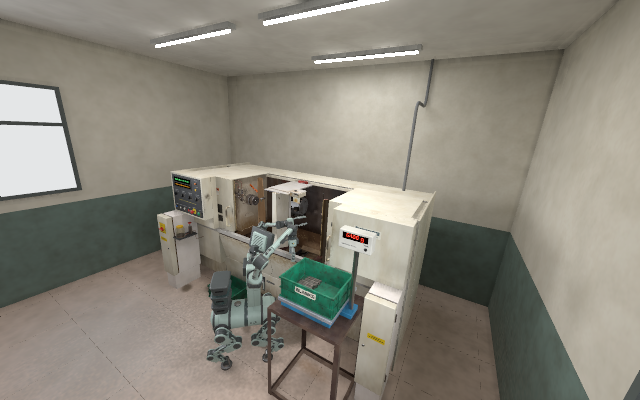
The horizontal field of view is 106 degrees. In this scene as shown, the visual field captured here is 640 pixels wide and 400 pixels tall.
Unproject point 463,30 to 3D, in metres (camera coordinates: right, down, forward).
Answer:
(1.144, -1.351, 1.922)

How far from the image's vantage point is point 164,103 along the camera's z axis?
351.6 cm

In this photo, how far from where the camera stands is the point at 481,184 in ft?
8.94

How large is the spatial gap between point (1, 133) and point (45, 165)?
40.4 cm

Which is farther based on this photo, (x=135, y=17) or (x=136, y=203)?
(x=136, y=203)

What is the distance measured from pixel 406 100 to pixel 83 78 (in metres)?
3.75

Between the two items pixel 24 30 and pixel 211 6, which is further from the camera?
pixel 24 30

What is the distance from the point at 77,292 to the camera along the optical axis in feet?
9.26

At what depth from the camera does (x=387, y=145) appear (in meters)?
3.15

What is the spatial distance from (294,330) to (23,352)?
2329 millimetres

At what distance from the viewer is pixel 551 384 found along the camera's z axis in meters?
1.25

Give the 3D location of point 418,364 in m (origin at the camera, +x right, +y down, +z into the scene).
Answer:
(0.887, 1.482, 2.172)

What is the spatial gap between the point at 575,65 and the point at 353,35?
1745 mm

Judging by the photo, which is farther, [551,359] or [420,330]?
[420,330]

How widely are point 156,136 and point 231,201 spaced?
6.189 feet

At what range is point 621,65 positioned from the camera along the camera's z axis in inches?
48.99

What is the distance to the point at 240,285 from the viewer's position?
3.00 meters

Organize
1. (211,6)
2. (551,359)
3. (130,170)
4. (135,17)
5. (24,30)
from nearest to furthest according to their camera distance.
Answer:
(551,359), (211,6), (135,17), (24,30), (130,170)

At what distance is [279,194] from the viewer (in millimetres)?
2441

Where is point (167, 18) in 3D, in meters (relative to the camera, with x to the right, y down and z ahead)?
(-1.270, -1.512, 2.009)

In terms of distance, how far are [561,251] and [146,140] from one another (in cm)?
451.4

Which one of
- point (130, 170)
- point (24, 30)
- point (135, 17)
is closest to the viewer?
point (135, 17)

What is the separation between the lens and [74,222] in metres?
2.91
